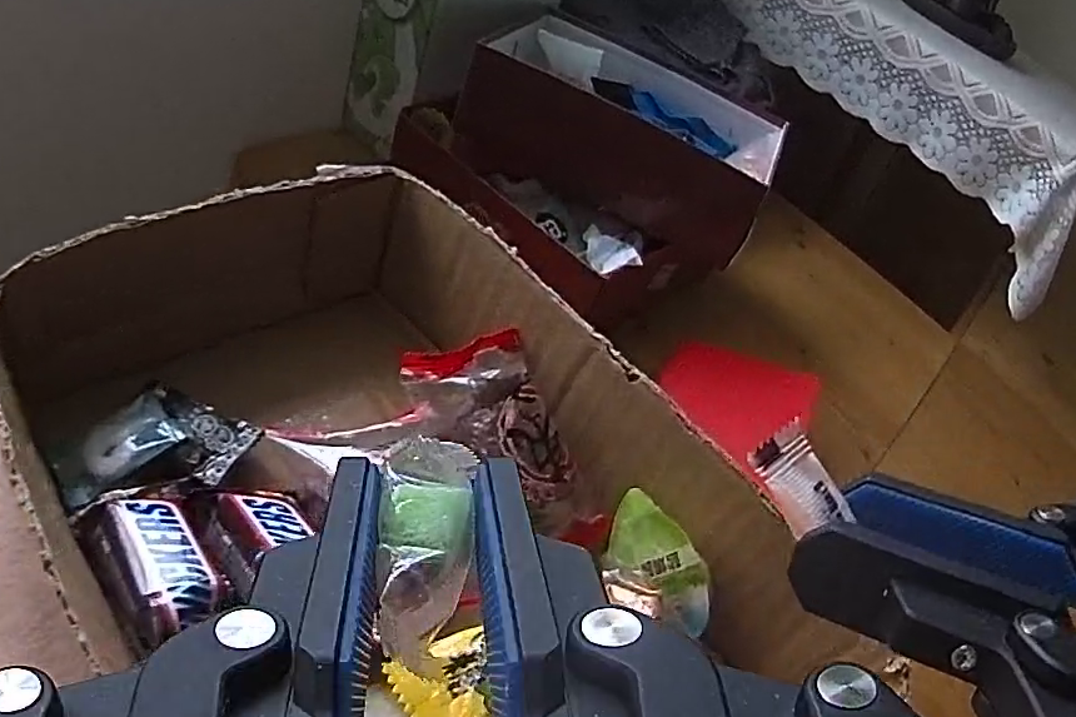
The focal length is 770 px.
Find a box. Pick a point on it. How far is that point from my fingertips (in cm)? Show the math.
Where the fingertips would meet: at (426, 483), depth ~ 13.1 cm
Box: at (528, 119), depth ~ 72.0 cm
Ahead = object depth - fingertip depth = 72.0 - 13.1 = 58.9 cm
Right of the fingertips ~ 9.7 cm
Down from the fingertips ~ -19.0 cm
Total distance = sqrt(ahead**2 + right**2 + down**2) = sqrt(58.9**2 + 9.7**2 + (-19.0)**2) = 62.6 cm
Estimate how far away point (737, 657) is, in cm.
21.8
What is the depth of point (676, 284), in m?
0.769
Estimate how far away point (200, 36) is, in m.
0.713
